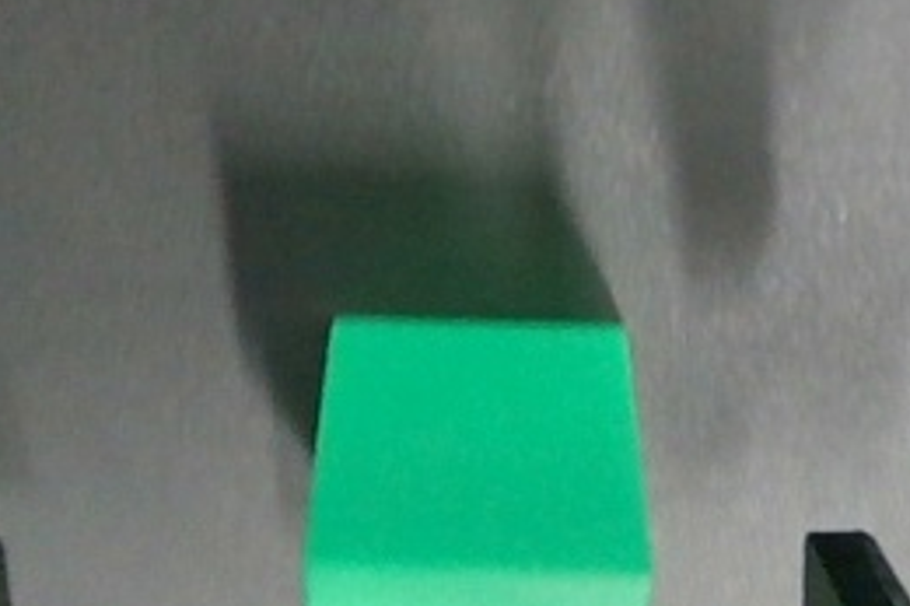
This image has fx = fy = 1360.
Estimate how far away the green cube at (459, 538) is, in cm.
13.6
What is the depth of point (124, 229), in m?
0.149
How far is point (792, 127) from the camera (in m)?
0.141
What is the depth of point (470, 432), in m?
0.146
